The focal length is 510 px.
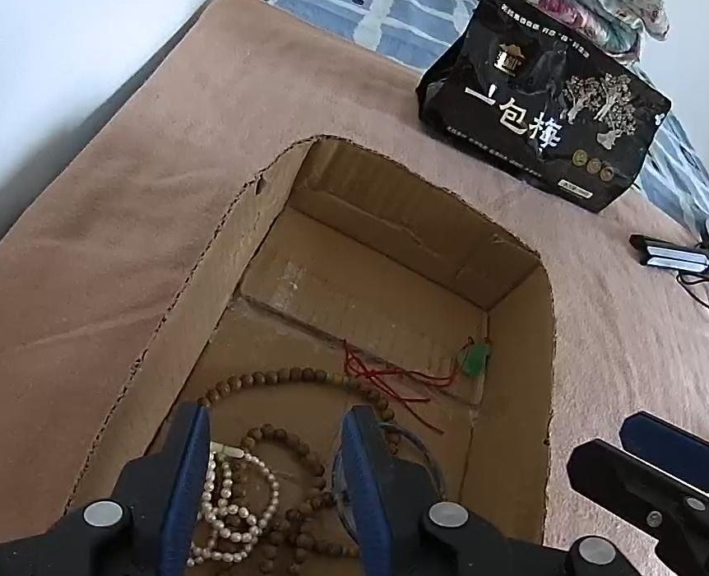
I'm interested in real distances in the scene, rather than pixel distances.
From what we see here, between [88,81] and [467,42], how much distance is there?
0.30 metres

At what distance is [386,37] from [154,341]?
0.57 meters

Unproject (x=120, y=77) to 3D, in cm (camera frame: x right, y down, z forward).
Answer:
(-17.6, -16.5, 33.8)

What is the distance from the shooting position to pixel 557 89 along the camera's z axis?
0.42 m

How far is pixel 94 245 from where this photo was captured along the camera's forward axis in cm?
24.9

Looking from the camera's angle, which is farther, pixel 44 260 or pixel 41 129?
pixel 41 129

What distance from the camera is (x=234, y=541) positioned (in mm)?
185

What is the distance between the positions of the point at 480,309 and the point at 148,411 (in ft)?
0.74

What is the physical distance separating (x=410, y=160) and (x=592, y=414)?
248mm

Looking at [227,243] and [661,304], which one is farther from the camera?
[661,304]

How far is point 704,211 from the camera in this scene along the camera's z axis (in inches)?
30.09

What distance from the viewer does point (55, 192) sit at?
0.26m

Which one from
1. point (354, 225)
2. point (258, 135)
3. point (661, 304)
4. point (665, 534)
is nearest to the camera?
point (665, 534)

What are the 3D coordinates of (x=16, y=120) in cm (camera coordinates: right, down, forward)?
(-18.8, -9.7, 23.0)

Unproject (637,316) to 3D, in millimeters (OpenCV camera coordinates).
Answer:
(272, 26, 429)

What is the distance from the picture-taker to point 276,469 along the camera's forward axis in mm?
219

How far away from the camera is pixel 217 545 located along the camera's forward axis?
0.18 metres

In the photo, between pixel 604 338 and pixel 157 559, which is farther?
pixel 604 338

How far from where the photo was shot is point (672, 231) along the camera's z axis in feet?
1.92

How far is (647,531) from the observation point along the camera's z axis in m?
0.12

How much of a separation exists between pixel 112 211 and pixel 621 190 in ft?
1.57

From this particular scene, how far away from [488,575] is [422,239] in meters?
0.26

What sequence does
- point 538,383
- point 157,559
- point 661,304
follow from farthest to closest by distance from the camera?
point 661,304 → point 538,383 → point 157,559
